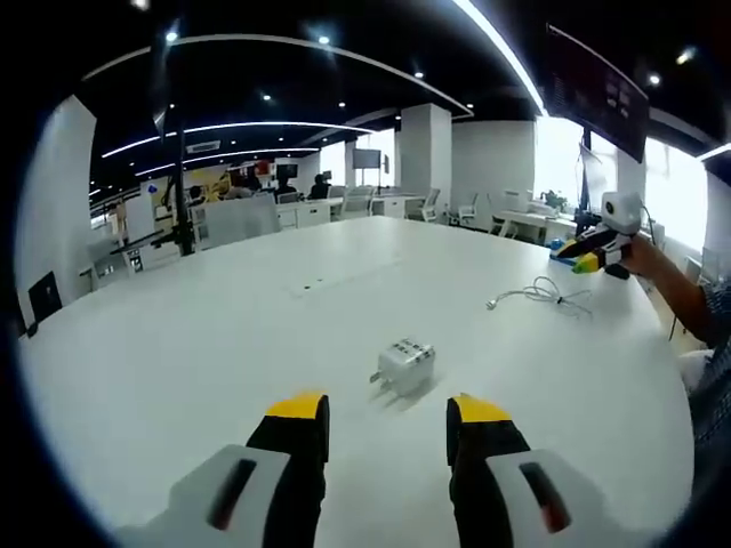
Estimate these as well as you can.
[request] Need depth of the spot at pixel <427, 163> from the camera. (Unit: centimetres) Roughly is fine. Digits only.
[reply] 378
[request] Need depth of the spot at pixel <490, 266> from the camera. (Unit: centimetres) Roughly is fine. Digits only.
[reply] 49
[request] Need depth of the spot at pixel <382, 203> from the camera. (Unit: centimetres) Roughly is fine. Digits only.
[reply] 301
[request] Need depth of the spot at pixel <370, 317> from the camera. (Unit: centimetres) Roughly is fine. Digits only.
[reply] 31
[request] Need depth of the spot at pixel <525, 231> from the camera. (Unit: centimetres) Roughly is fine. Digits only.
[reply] 219
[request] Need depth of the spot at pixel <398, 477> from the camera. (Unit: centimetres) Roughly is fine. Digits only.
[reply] 12
